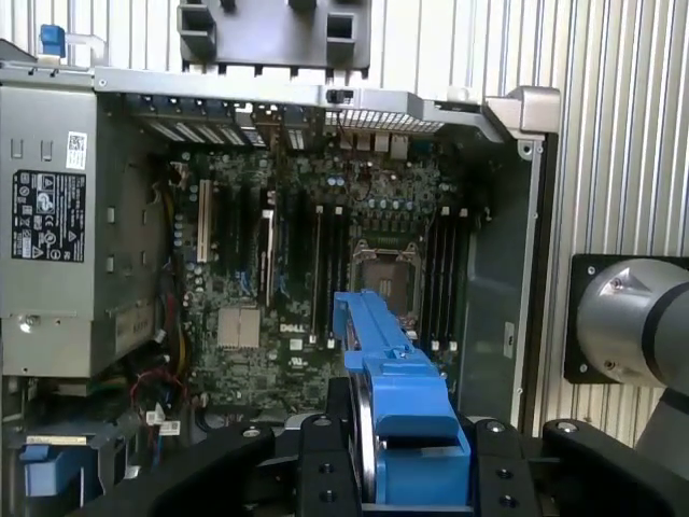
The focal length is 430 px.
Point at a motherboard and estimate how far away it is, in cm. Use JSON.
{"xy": [398, 228], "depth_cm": 47.6}
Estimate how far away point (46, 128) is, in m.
0.301
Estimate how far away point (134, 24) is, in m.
0.456
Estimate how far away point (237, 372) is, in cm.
47.9
